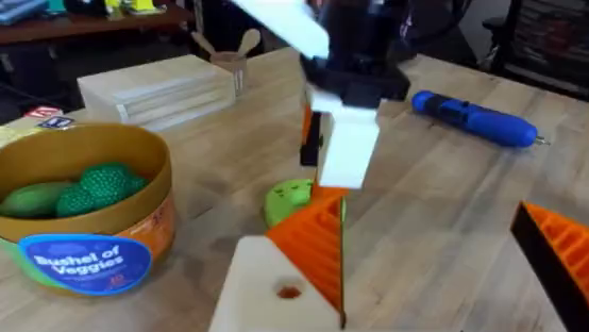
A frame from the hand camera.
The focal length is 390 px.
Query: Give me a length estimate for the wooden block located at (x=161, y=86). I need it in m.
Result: About 0.210 m.
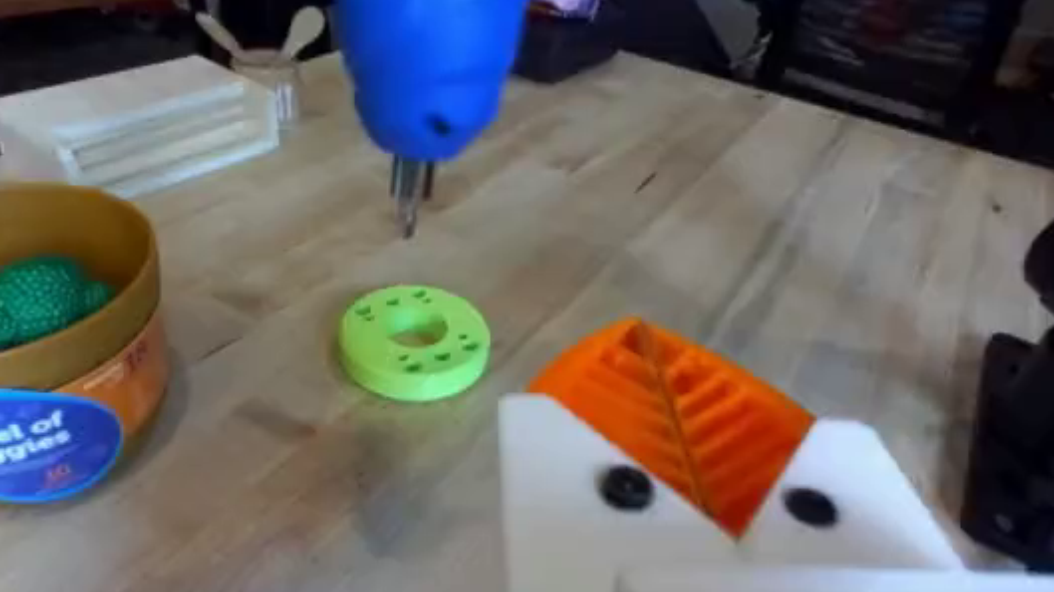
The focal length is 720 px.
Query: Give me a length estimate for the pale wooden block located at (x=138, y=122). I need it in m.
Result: About 0.221 m.
